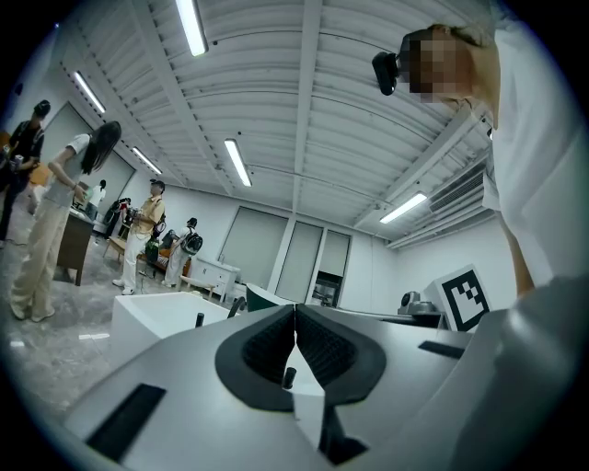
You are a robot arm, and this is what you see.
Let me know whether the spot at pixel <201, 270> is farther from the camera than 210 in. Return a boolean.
False
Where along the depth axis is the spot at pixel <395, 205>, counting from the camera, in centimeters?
224 cm
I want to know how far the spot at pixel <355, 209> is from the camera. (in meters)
3.15 m
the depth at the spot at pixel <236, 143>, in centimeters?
182 cm
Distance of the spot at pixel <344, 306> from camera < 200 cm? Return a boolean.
False
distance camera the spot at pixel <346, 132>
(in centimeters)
154 cm
